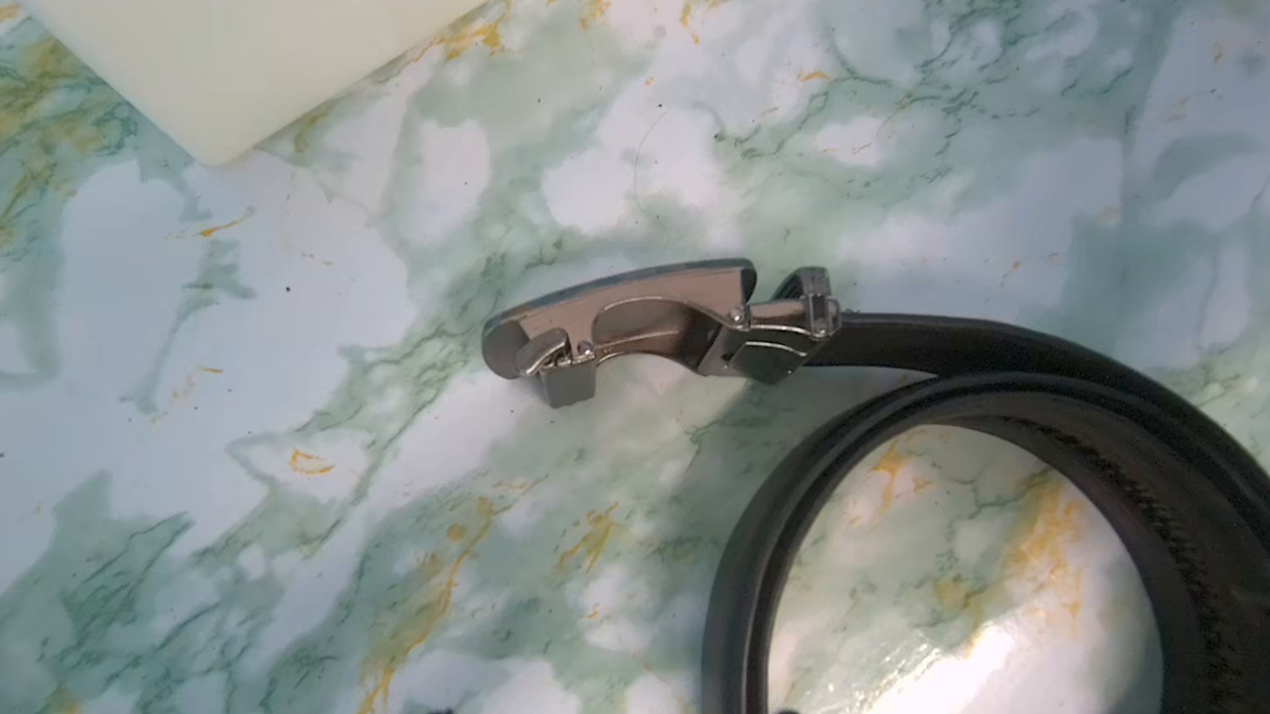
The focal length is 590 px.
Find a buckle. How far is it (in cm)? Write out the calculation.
Pixel: (679, 312)
Opposite edges: (482, 351), (839, 310)
Size in pixels = √((839 - 482)² + (351 - 310)²) = 359 px
Physical size ≈ 9.2 cm
Depth = focal length × physical size / size in pixels = 590 × 9.2 / 359 = 15.1 cm
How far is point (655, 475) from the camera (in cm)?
16.8
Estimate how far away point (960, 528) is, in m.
0.170
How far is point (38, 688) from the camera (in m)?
0.153
